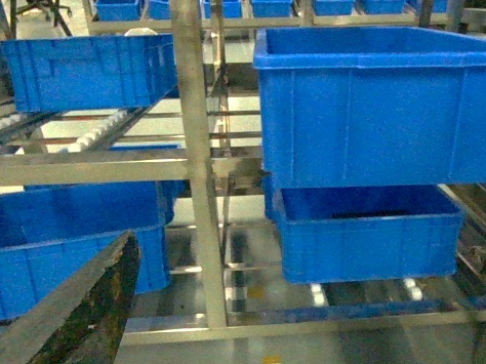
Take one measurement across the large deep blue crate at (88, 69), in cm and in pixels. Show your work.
Actual size ≈ 15.6 cm
Edge pixels: (87, 37), (91, 108)
Size in the image = sqrt((91 - 87)^2 + (108 - 37)^2) = 71 px
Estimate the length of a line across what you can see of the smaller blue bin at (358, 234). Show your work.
Actual size ≈ 41.6 cm
Edge pixels: (280, 236), (459, 232)
Size in the image = sqrt((459 - 280)^2 + (236 - 232)^2) = 179 px
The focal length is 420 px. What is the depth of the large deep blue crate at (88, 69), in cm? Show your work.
Depth = focal length * actual size / size in the image = 420 * 15.6 / 71 = 92.3 cm
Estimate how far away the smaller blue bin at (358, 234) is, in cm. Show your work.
Depth = focal length * actual size / size in the image = 420 * 41.6 / 179 = 97.6 cm
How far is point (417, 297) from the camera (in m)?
0.95
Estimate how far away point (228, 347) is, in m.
1.13
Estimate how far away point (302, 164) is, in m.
0.52
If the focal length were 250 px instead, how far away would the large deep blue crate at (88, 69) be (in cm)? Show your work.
Depth = focal length * actual size / size in the image = 250 * 15.6 / 71 = 54.9 cm
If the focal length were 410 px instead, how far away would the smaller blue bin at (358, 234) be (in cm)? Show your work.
Depth = focal length * actual size / size in the image = 410 * 41.6 / 179 = 95.3 cm
